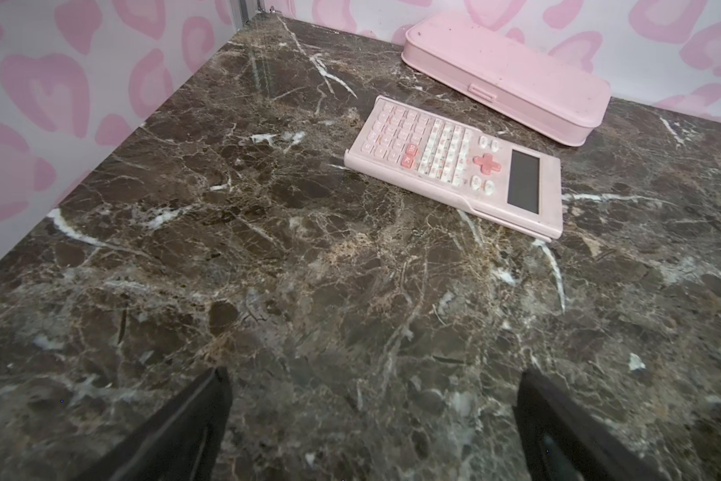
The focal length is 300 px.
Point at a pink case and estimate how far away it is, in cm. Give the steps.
Location: (526, 84)
Edges: (409, 29), (601, 120)
Size in pixels = sqrt((601 - 409)^2 + (120 - 29)^2) = 212 px
True size: about 20.1 cm
Distance from the camera = focal length * true size / size in pixels = 300 * 20.1 / 212 = 28.4 cm
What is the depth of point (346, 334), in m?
0.165
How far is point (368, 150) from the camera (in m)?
0.226
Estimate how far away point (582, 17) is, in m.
0.313
